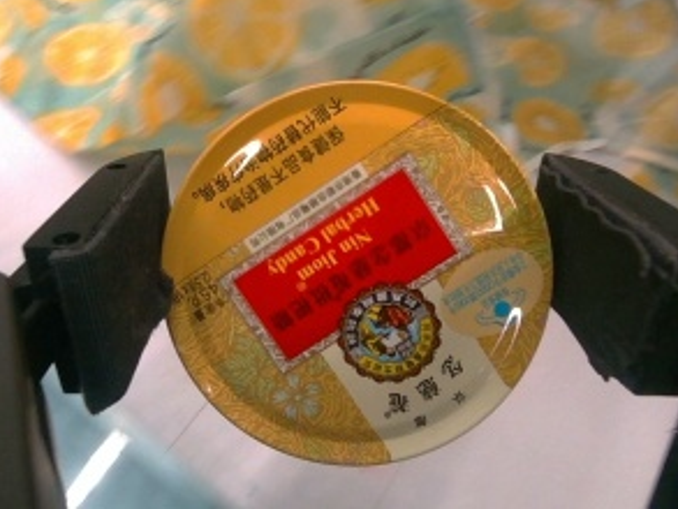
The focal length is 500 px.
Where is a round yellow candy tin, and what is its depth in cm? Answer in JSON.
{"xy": [357, 248], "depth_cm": 9.7}
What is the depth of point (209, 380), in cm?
9.9
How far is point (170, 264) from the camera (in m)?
0.099
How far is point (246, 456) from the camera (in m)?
0.236
